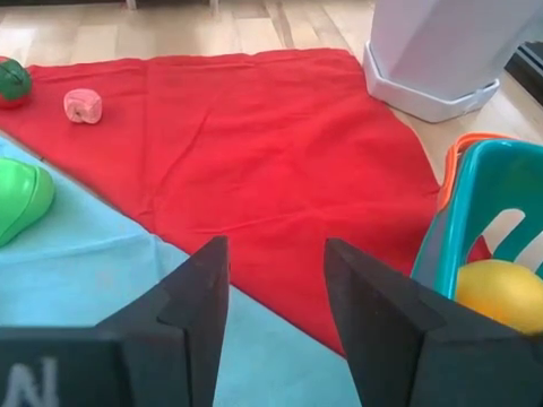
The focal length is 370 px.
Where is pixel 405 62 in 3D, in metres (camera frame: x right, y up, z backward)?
(0.117, 0.124, -0.333)

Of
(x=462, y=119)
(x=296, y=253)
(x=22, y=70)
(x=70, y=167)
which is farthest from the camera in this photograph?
(x=462, y=119)

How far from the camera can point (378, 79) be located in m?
0.357

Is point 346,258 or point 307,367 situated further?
point 307,367

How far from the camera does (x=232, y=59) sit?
0.395 metres

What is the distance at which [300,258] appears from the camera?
0.839 feet

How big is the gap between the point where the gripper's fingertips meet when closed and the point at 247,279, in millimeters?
136

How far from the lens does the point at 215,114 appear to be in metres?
0.338

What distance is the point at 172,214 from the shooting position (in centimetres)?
26.6

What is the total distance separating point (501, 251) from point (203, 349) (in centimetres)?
24.6

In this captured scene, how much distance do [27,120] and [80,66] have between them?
90mm

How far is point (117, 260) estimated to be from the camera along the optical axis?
9.40 inches

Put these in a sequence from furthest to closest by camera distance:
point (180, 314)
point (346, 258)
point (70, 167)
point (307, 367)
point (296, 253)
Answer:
point (70, 167) → point (296, 253) → point (307, 367) → point (346, 258) → point (180, 314)

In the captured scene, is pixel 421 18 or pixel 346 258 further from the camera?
pixel 421 18

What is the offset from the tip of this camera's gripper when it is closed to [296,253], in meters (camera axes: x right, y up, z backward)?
(0.016, -0.017, -0.148)

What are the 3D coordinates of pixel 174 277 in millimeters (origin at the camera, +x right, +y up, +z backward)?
(-21, -16, -77)

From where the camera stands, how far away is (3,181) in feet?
0.733

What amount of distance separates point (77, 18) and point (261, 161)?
33.0cm

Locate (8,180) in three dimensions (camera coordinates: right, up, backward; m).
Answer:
(-0.172, 0.015, -0.224)

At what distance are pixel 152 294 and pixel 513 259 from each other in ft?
0.860

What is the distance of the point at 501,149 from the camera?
21.2cm

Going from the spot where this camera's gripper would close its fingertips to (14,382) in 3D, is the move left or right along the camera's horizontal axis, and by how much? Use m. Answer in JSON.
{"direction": "left", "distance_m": 0.026}

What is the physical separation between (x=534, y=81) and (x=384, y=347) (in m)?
0.433

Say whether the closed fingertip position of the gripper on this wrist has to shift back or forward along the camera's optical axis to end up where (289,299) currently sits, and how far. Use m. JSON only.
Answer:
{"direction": "forward", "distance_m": 0.126}

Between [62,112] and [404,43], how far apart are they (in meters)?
0.309

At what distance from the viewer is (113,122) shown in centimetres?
31.8

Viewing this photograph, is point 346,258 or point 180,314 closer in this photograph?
point 180,314
